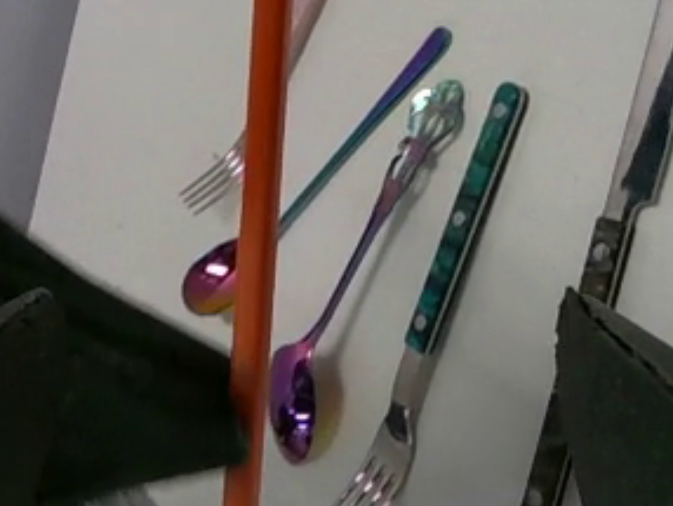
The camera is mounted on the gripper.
Under 27 centimetres from the camera, the spot at pixel (304, 457)?
(A) No (B) Yes
(A) No
Depth check: is the spot at pixel (85, 121) in front of the spot at pixel (507, 20) from the camera's point of view?
(A) No (B) Yes
(A) No
What depth does the camera see the spot at pixel (589, 220) at?
(A) 16.5 centimetres (B) 33.3 centimetres
(B) 33.3 centimetres
What's the 3D distance the spot at pixel (641, 156) to the spot at pixel (589, 220)?
(A) 3.1 centimetres (B) 1.7 centimetres (C) 5.7 centimetres
(A) 3.1 centimetres
Determine the distance from the spot at pixel (85, 121) to the spot at pixel (347, 469).
(A) 62.1 centimetres (B) 102.6 centimetres (C) 22.7 centimetres (D) 37.6 centimetres
(D) 37.6 centimetres
Is the spot at pixel (641, 156) further back in the scene than the spot at pixel (396, 182)?
(A) No (B) Yes
(A) No
Estimate depth: the spot at pixel (347, 469).
(A) 28.0 centimetres (B) 42.6 centimetres
(B) 42.6 centimetres
